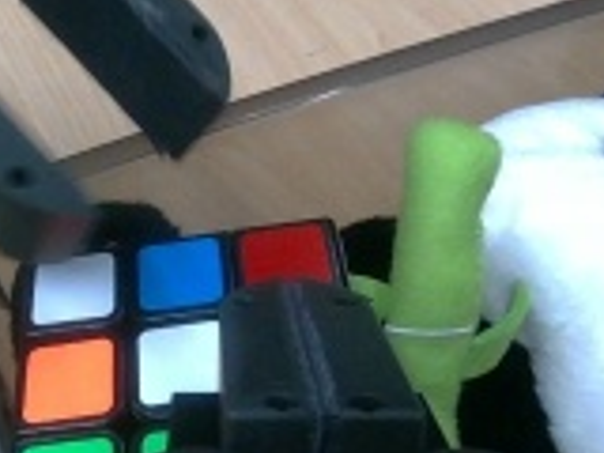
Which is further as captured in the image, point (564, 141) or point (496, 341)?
point (564, 141)

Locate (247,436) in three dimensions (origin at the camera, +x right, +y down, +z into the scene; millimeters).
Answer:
(-5, 19, 73)

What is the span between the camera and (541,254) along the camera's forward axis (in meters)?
0.183

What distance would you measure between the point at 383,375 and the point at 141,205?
0.128m

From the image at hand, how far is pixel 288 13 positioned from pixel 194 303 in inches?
14.17

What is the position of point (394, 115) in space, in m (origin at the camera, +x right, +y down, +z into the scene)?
(0.023, -0.029, 0.224)

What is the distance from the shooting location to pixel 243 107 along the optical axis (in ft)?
0.686

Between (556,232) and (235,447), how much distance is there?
0.127 m

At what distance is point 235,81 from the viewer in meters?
0.423

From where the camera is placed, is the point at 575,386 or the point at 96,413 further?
the point at 575,386

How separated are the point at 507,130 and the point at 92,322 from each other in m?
0.140

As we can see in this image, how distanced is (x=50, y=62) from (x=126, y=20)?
0.318m

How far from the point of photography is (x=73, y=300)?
123mm

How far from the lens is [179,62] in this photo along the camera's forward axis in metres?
0.128

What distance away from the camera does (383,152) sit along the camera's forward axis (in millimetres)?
227

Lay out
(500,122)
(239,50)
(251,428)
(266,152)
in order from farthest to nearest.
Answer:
(239,50)
(500,122)
(266,152)
(251,428)

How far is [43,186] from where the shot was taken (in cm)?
9.8

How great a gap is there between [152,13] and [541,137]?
119mm

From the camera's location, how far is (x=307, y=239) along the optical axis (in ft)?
0.465

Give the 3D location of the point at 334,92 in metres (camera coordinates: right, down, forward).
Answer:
(0.007, -0.033, 0.214)

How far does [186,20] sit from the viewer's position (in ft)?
0.433

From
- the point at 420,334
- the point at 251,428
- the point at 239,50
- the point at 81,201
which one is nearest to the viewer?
the point at 251,428
